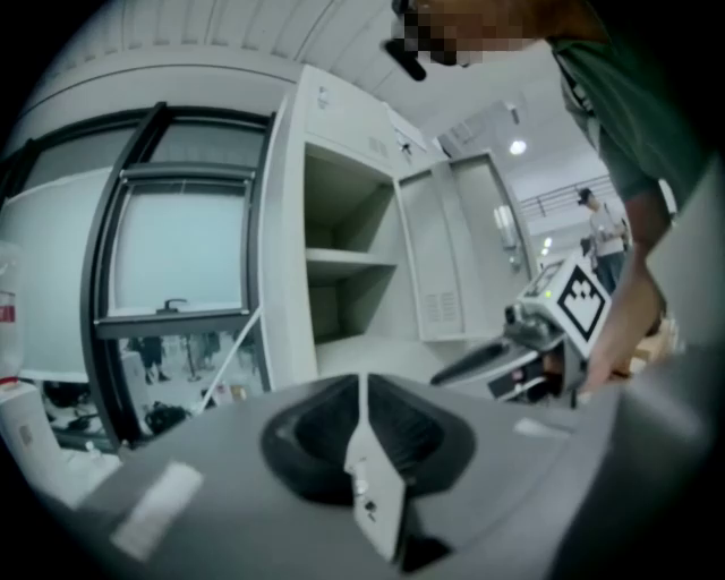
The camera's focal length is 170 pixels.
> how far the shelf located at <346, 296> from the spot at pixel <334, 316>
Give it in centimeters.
11.5 centimetres
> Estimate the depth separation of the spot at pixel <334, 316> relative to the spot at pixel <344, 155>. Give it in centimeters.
37.5 centimetres
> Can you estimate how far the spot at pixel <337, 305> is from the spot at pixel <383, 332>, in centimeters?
28.7 centimetres
